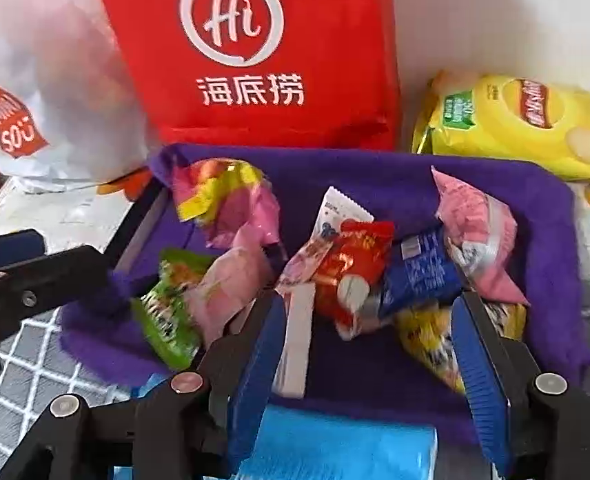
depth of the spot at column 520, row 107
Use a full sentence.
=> The range from the camera to the spot at column 520, row 107 is 317 millimeters.
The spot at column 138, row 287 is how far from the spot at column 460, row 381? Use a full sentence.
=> Measured in 3D, the distance from the spot at column 460, row 381 to the spot at column 138, row 287 is 239 millimeters.
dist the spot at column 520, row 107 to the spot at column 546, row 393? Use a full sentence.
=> Measured in 3D, the distance from the spot at column 520, row 107 to the spot at column 546, row 393 is 324 millimeters.
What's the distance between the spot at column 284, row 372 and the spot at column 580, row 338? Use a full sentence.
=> The vector from the spot at column 284, row 372 to the spot at column 580, row 338 has a length of 165 millimeters.
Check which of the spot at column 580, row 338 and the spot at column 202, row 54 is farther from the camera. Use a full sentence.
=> Between the spot at column 202, row 54 and the spot at column 580, row 338, the one that lies farther from the camera is the spot at column 202, row 54.
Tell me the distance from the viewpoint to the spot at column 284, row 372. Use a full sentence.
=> The distance from the camera to the spot at column 284, row 372 is 222 millimeters.
